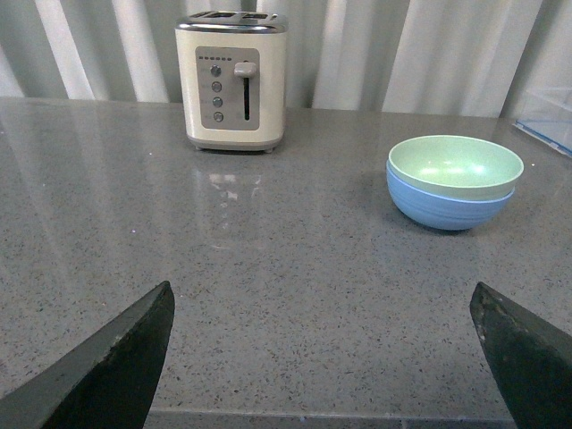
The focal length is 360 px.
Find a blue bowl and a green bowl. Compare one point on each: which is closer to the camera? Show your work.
Blue bowl: at (433, 210), depth ~ 35.8 cm
Green bowl: at (458, 167), depth ~ 43.8 cm
Comparison: 35.8 < 43.8
Answer: blue bowl
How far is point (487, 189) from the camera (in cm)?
33.3
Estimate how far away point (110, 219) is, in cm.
39.2
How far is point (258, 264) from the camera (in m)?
0.338
